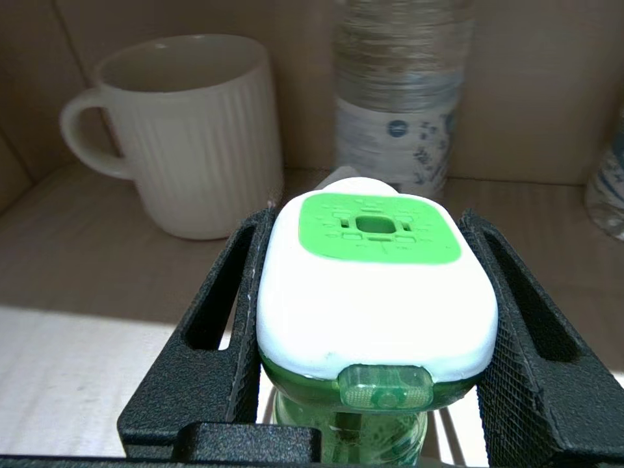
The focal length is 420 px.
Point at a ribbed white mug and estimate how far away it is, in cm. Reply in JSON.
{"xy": [183, 93], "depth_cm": 18.9}
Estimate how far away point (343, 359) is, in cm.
6.9
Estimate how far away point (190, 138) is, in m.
0.203
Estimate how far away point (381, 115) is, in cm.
20.1
